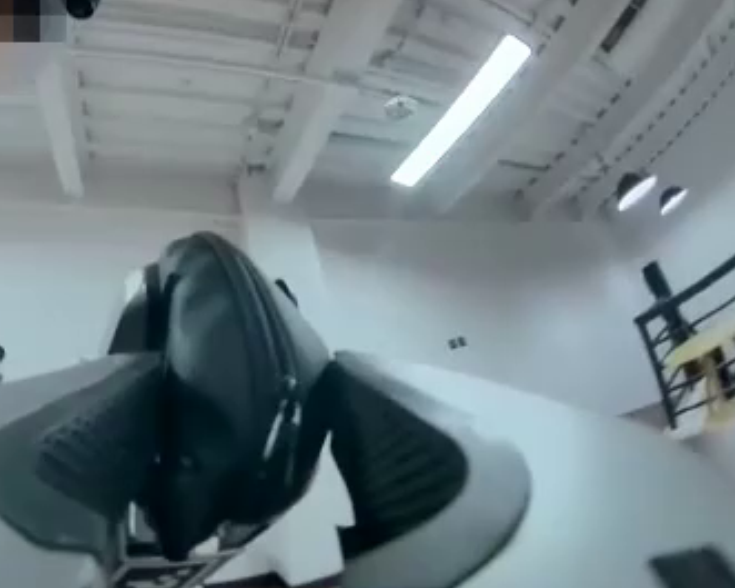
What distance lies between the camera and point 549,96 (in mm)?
2498

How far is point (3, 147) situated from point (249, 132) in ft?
6.59

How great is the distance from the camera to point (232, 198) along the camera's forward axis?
2563 mm

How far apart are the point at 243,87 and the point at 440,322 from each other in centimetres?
265.4

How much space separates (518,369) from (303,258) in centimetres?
252.8

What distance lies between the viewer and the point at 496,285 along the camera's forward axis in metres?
3.93

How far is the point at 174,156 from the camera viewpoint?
214.3 cm

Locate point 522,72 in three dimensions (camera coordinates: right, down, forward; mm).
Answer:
(1485, -1749, 2550)

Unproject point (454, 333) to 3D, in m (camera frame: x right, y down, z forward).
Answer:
(0.807, 0.383, 3.396)

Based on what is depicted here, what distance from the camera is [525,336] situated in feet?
12.73

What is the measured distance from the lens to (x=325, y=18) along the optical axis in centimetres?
151.0

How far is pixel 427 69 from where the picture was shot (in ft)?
7.11

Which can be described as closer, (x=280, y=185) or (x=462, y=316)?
(x=280, y=185)

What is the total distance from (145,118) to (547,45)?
327.5 cm

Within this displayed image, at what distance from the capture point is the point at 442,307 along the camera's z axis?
343.7 cm

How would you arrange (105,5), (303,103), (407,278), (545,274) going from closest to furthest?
(105,5) < (303,103) < (407,278) < (545,274)

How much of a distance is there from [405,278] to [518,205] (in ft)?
8.44

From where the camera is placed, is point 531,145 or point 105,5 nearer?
point 105,5

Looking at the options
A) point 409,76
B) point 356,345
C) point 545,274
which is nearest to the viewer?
point 409,76

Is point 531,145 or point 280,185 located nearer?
point 280,185

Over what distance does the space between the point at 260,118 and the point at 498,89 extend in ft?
5.19

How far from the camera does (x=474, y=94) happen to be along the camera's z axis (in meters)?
1.75

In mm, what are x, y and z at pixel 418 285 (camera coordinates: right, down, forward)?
(482, -77, 3375)
